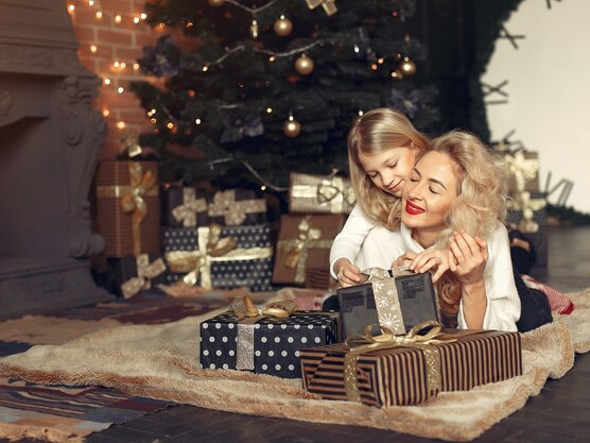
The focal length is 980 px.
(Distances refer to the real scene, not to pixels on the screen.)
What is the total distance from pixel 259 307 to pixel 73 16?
9.06 ft

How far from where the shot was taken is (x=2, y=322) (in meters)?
4.48

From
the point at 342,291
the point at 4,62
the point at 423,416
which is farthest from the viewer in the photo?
the point at 4,62

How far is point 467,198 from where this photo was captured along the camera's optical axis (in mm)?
3093

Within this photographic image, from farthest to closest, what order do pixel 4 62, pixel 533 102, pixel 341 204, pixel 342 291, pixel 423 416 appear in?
pixel 533 102
pixel 341 204
pixel 4 62
pixel 342 291
pixel 423 416

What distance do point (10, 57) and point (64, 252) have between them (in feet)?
3.45

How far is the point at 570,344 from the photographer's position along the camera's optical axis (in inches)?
126

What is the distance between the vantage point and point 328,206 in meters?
5.40

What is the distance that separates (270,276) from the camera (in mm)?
5476

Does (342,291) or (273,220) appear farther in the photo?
(273,220)

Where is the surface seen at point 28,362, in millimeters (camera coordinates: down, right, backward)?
(490, -926, -3403)

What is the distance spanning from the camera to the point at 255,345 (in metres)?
3.04

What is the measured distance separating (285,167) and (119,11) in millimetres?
1356

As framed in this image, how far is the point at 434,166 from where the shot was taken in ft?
10.4

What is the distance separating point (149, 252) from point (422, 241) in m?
2.44

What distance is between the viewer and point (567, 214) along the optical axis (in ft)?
28.6

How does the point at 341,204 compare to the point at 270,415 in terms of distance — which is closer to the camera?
the point at 270,415

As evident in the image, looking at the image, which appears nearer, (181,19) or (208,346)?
(208,346)

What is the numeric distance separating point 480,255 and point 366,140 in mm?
707

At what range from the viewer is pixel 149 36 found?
19.6 ft

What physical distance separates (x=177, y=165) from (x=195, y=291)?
722mm

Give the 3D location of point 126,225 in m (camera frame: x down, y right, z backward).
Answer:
(0.02, -0.91, -5.29)

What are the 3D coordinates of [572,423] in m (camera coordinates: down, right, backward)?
(0.52, 0.71, -2.52)
